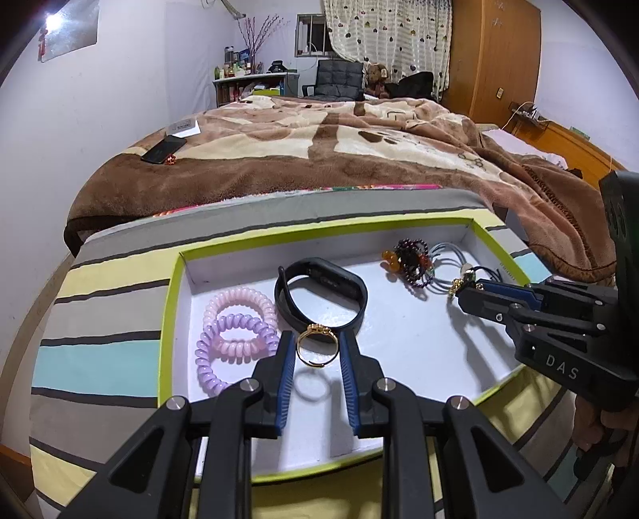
real distance the spot at pixel x=321, y=431 to the spot at pixel x=441, y=171 (centimetres): 64
the spot at pixel x=365, y=148 camera range (centimetres): 62
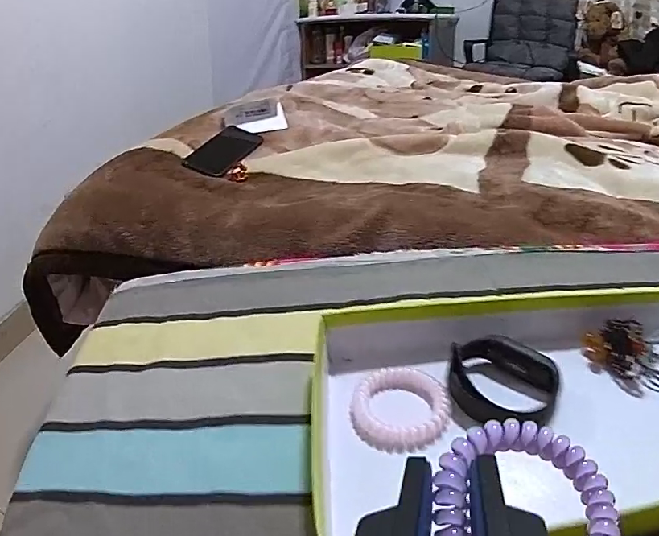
real distance the spot at pixel x=405, y=35 to the spot at pixel x=297, y=463 (centimetres): 249
the spot at pixel x=574, y=206 camera range (centimetres): 62
